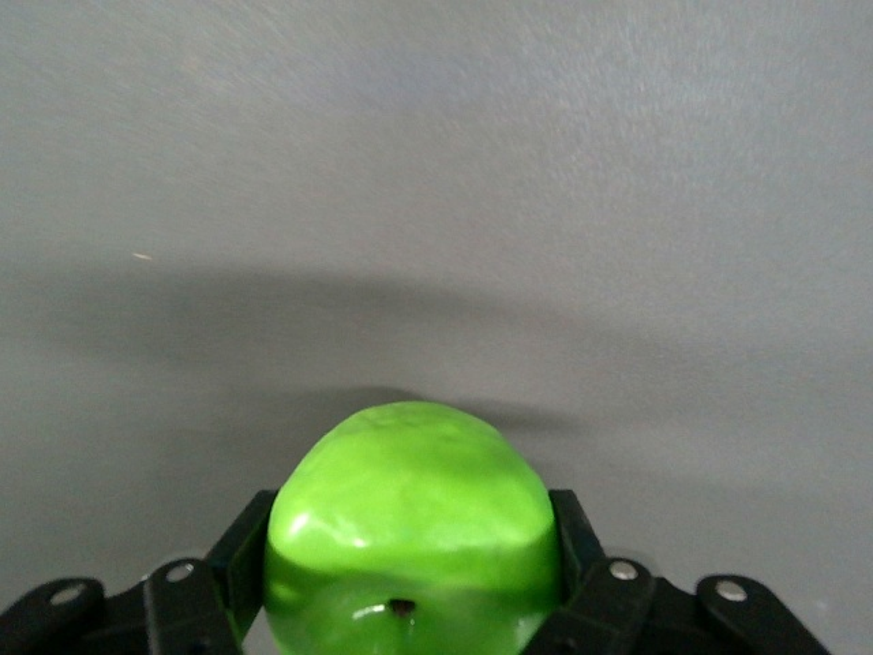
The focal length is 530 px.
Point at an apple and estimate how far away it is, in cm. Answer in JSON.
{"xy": [413, 532], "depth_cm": 11.7}
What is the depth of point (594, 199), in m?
0.172
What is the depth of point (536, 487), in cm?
13.6
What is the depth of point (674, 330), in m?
0.182
